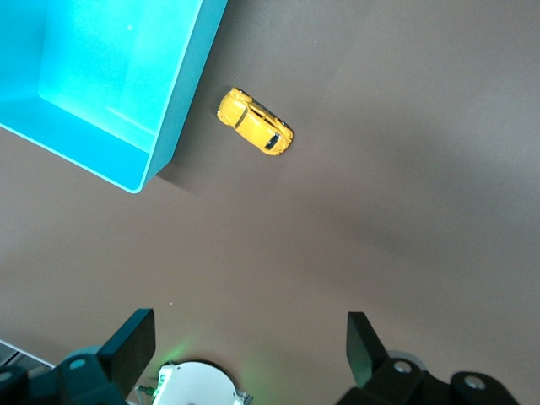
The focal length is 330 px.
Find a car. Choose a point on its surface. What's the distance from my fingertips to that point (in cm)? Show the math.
Where the fingertips would meet: pixel (252, 329), depth ≈ 16.4 cm
Car: pixel (256, 133), depth ≈ 41.6 cm
Forward = object depth - fingertip depth = 41.6 - 16.4 = 25.2 cm
Right of the fingertips ≈ -1.1 cm
Down from the fingertips ≈ -15.4 cm
Total distance = sqrt(forward^2 + right^2 + down^2) = sqrt(25.2^2 + (-1.1)^2 + (-15.4)^2) = 29.6 cm
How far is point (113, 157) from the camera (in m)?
0.448
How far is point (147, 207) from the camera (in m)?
0.531
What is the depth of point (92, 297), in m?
0.634
